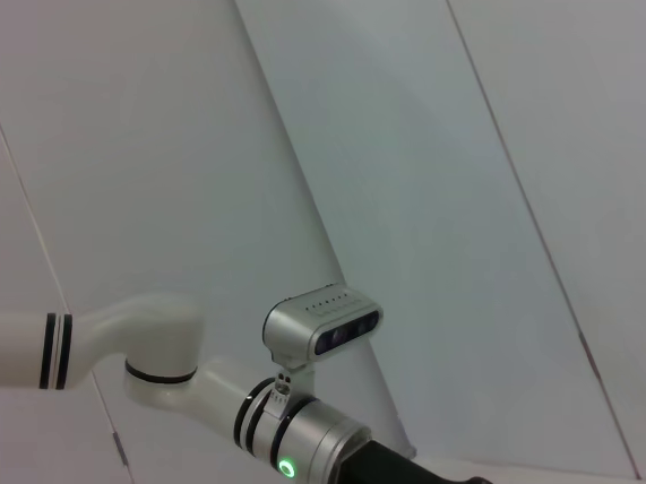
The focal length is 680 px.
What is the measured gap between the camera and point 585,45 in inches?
24.06

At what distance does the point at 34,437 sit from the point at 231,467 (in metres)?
0.268

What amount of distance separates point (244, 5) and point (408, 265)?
20.00 inches

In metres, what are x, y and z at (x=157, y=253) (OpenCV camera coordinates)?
(-0.241, 0.017, 1.006)

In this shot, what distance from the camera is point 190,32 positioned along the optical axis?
1.089m

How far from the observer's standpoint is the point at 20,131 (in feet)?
3.149

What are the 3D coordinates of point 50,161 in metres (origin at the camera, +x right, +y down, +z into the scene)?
(-0.379, -0.112, 0.969)

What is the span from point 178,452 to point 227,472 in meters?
0.078

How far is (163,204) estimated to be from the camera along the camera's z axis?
1024mm

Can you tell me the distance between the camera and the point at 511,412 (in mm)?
794

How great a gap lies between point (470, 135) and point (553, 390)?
0.291 metres

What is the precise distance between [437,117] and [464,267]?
17.8 centimetres

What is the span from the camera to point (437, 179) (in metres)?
0.807

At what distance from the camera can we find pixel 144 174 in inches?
40.17

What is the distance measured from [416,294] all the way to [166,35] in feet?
1.834

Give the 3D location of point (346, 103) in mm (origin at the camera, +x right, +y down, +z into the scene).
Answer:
(32, -188, 934)

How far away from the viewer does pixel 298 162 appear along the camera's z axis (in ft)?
3.676

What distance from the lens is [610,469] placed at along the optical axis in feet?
2.299
